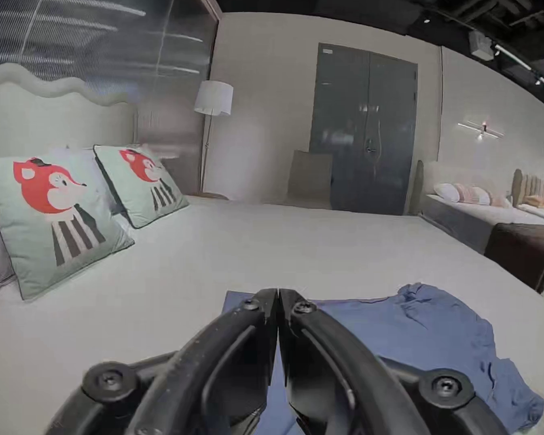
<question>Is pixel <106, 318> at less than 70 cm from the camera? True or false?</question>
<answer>True.</answer>
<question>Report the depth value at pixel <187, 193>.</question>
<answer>Roughly 247.5 cm.</answer>
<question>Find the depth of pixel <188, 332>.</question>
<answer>Roughly 38.3 cm.</answer>
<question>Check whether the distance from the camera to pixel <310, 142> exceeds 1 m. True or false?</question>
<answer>True.</answer>
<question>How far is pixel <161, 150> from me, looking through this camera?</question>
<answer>Roughly 185.5 cm.</answer>
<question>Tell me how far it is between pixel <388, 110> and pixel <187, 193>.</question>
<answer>Roughly 271.9 cm.</answer>
